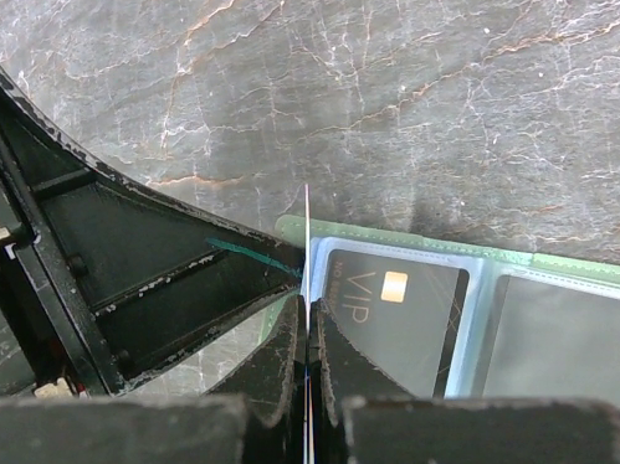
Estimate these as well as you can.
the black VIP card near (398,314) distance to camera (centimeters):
20.6
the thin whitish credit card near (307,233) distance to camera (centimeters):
23.0
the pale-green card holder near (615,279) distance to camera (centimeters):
17.1
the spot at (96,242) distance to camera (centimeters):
14.5
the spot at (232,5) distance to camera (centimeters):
26.4
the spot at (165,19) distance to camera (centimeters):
28.7
